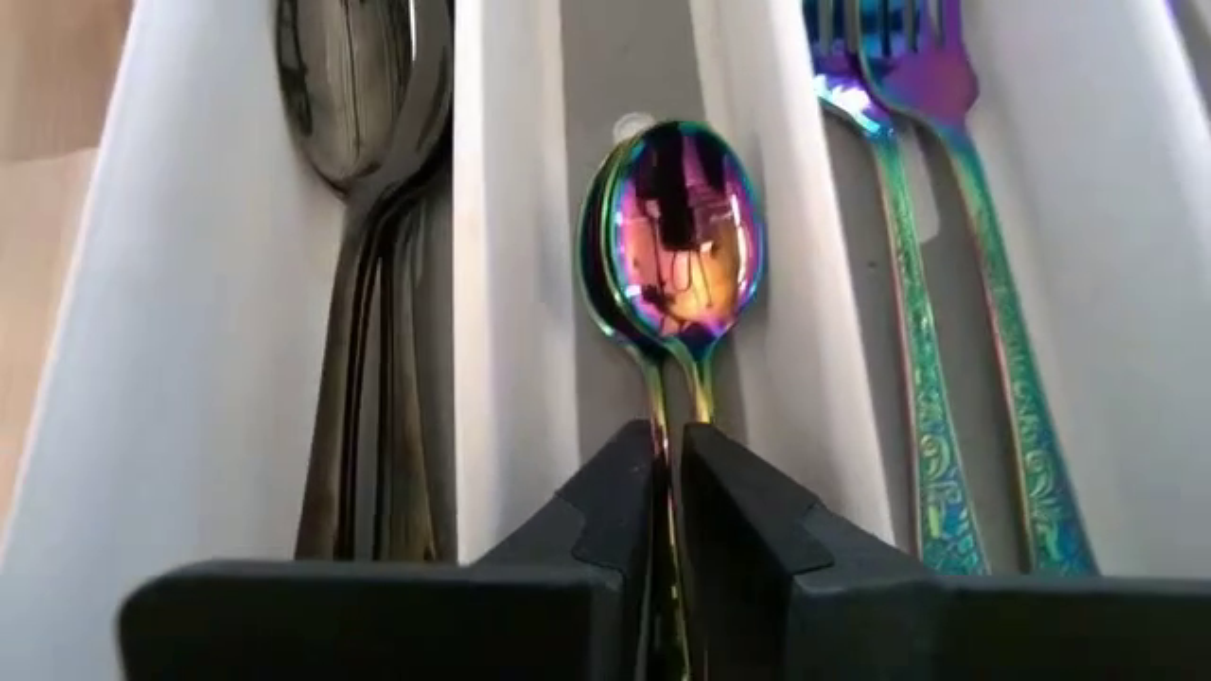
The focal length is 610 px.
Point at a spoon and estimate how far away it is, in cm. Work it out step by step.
Location: (684, 235)
Endpoints: (682, 122), (682, 366)
Size in pixels = 366 − 122 = 244 px
Actual size ≈ 4.6 cm
Distance from the camera = focal length × actual size / size in pixels = 610 × 4.6 / 244 = 11.5 cm
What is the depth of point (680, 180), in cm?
11.4
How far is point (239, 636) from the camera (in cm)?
3.5
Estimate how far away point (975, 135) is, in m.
0.14
